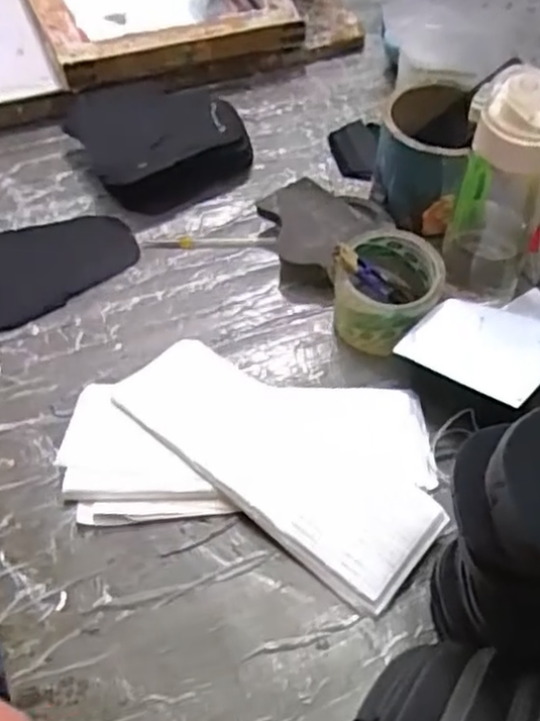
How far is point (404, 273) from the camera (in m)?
0.587
